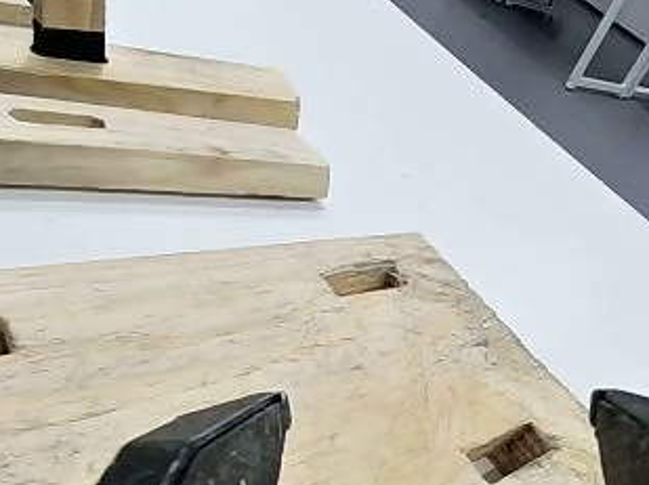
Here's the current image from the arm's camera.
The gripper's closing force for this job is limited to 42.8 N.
Question: Judge whether the spot at <444, 425> lies more than 50 cm away from the camera. (Y/N)
Answer: N.

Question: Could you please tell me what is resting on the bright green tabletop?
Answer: The tabletop is actually white; wooden pieces rest on it.

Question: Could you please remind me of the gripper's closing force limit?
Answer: It is 42.8 N.

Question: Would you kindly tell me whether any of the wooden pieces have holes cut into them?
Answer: Yes, they do.

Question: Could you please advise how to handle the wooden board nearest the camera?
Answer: Grip it firmly by its edges and keep it level, taking care around any rough or splintered spots.

